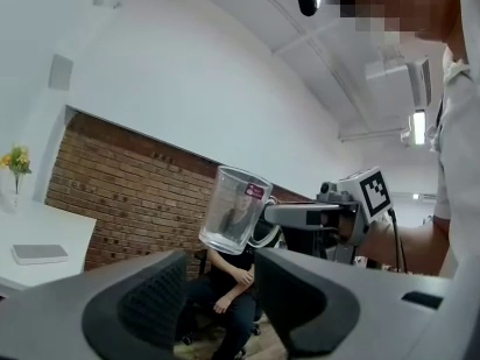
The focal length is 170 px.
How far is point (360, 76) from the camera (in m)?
1.884
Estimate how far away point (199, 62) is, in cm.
135.6
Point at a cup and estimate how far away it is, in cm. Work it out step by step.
Location: (234, 211)
Edge pixels: (223, 252), (247, 171)
Size in the image = √((247 - 223)² + (252 - 171)²) = 84 px
Physical size ≈ 10.4 cm
Depth = focal length · physical size / size in the image = 170 · 10.4 / 84 = 21.0 cm
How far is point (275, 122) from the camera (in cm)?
186.3
